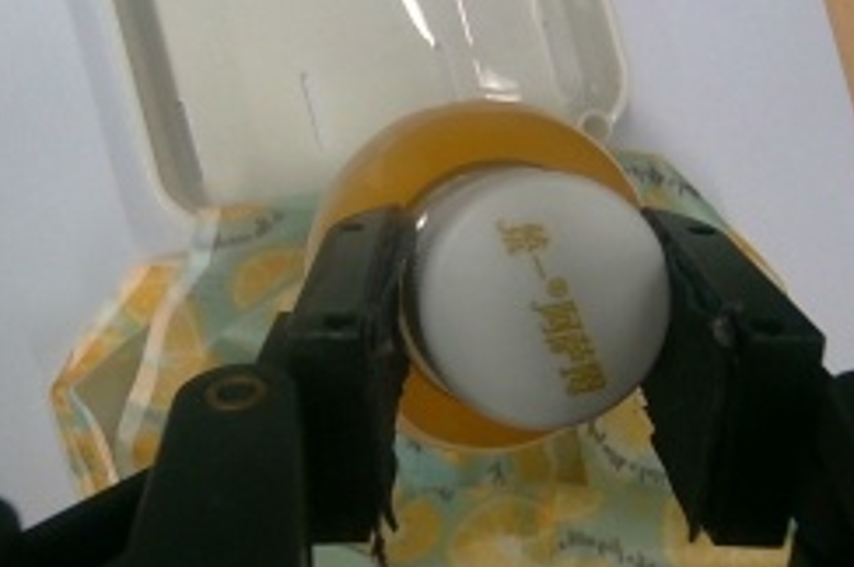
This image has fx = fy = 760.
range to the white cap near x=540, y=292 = 90 millimeters
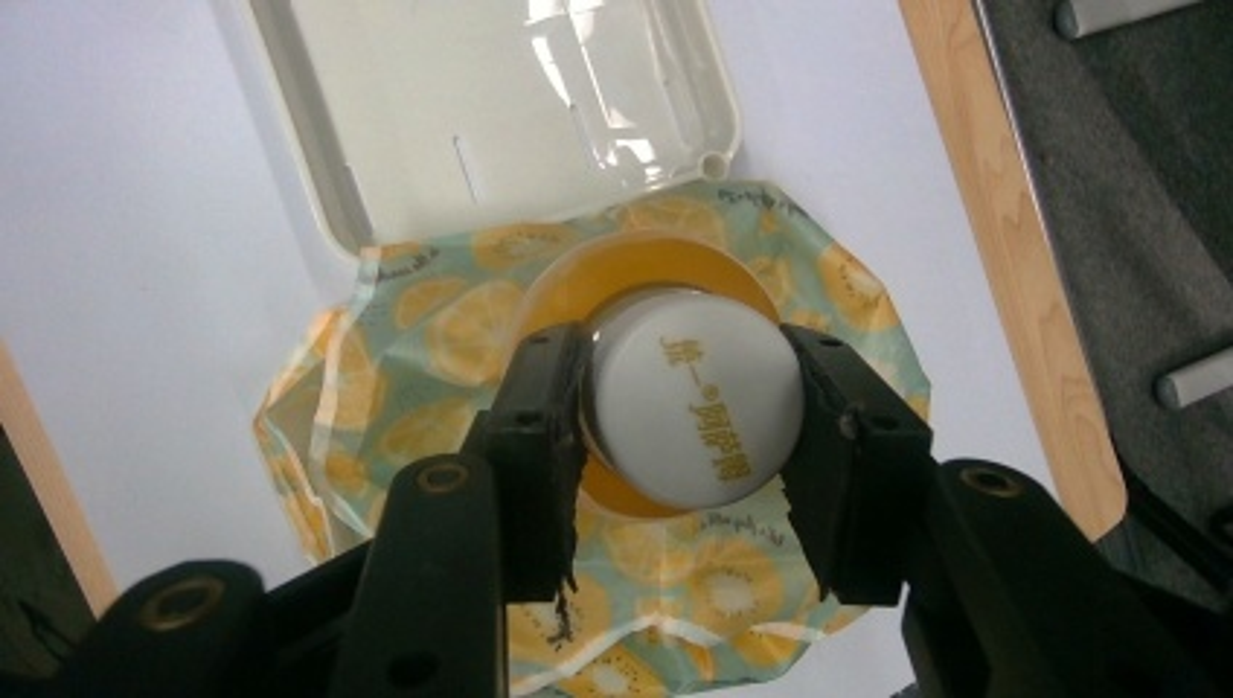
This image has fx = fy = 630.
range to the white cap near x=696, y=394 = 91 millimeters
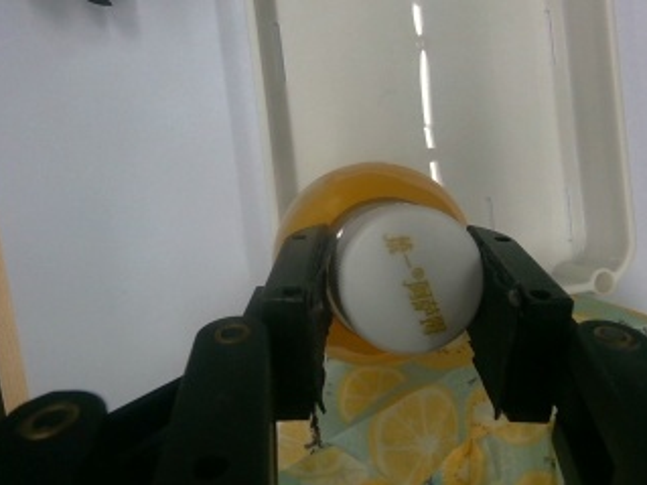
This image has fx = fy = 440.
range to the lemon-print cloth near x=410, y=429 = 188 millimeters
